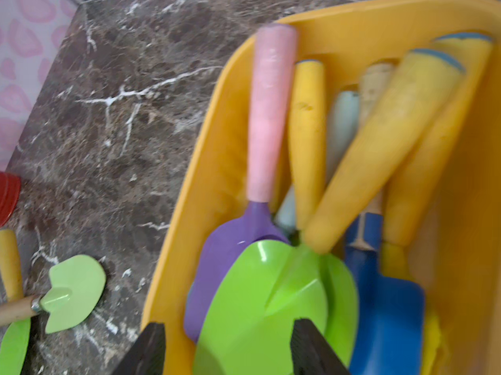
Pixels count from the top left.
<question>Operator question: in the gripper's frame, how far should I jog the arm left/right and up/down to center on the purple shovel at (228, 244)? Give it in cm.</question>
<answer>right 0.3 cm, then down 3.4 cm</answer>
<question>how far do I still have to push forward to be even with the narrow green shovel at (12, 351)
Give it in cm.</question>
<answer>roughly 14.4 cm</answer>
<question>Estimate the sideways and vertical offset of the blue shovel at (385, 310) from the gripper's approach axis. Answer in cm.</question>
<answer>right 8.7 cm, then down 3.2 cm</answer>
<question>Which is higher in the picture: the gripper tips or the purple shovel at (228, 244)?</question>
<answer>the purple shovel at (228, 244)</answer>
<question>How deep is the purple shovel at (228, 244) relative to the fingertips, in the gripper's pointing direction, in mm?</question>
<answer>roughly 93 mm</answer>
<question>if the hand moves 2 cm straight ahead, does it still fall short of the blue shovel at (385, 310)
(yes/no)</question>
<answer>yes</answer>
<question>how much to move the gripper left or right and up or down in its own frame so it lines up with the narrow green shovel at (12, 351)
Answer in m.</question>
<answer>left 0.261 m, then down 0.228 m</answer>
